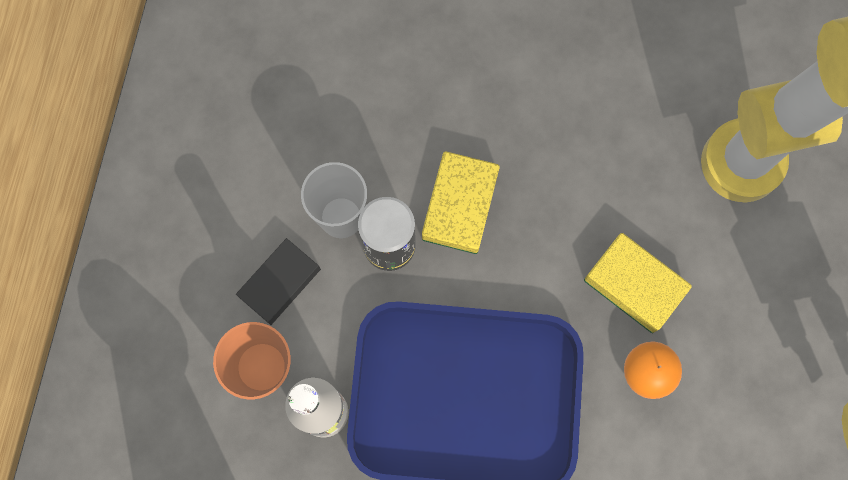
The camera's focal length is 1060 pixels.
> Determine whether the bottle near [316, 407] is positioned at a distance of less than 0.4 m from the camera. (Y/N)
N
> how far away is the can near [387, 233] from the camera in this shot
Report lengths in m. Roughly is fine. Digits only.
1.2
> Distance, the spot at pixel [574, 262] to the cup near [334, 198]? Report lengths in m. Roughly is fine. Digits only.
0.3
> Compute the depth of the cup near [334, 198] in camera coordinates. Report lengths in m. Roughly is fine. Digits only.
1.4
